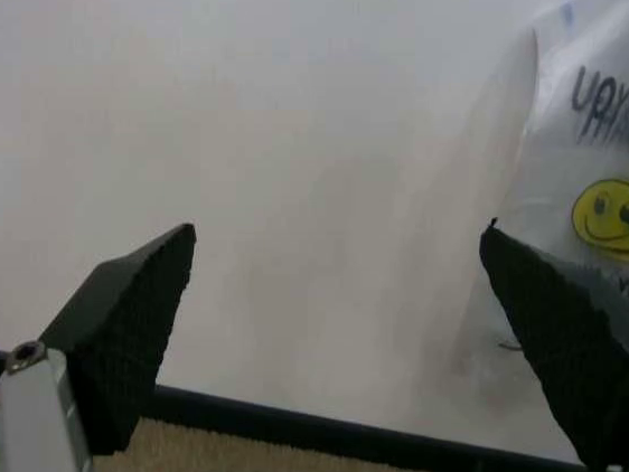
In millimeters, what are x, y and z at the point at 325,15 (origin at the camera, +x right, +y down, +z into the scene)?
(11, -172, 376)

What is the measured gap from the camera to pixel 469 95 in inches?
15.83

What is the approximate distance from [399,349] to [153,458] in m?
0.364

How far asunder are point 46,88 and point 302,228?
1.032 ft

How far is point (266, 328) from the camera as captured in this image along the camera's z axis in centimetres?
49.7

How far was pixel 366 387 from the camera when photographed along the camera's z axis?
1.741ft

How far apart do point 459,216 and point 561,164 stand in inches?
4.36

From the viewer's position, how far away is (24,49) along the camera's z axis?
384 millimetres

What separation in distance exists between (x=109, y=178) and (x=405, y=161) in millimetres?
354

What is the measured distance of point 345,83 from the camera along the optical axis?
397 mm

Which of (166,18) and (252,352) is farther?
(252,352)

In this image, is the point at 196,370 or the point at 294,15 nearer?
the point at 294,15

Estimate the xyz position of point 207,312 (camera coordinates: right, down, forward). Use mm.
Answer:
(-145, 78, 489)

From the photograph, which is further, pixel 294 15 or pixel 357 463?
pixel 357 463

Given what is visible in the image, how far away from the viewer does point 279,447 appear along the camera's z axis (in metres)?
0.555

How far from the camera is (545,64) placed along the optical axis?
34.3 cm

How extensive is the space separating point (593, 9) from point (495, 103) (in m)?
0.100

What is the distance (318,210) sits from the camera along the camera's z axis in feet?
1.454

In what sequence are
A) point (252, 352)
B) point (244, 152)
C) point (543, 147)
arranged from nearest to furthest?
point (543, 147) → point (244, 152) → point (252, 352)

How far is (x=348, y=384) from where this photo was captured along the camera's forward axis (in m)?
0.529

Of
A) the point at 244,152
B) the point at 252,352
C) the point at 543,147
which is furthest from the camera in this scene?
the point at 252,352

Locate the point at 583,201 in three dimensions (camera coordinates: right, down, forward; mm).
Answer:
(293, -28, 399)

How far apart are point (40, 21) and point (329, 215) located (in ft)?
1.155
